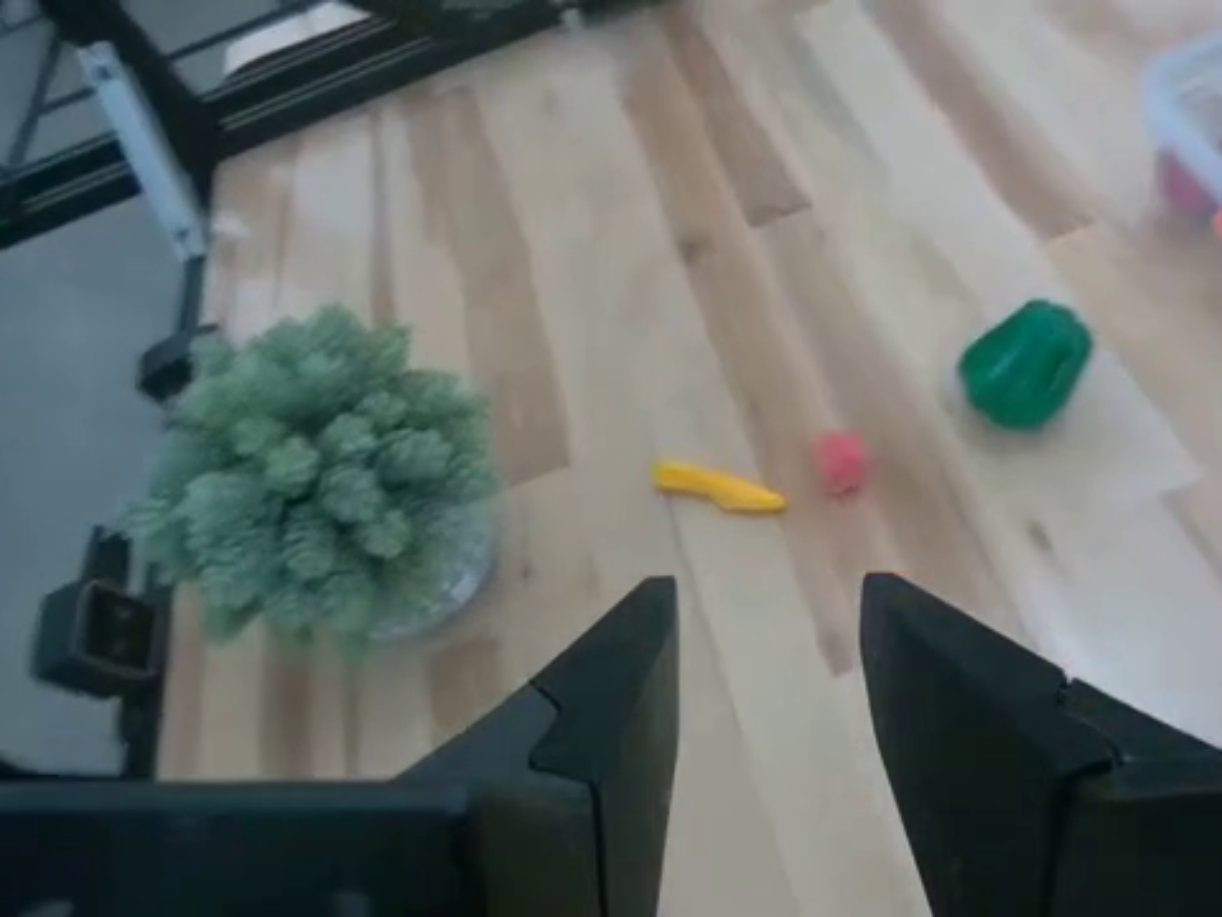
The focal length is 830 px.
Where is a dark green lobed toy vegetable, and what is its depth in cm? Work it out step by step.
Location: (1022, 368)
Edge pixels: (978, 408), (1083, 324)
Apparent size = √((1083 - 978)² + (408 - 324)²) = 134 px
Real size ≈ 5.4 cm
Depth = focal length × real size / apparent size = 830 × 5.4 / 134 = 33.4 cm
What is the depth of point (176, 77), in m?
0.613
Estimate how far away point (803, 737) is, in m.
0.332
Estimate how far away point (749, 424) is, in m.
0.414
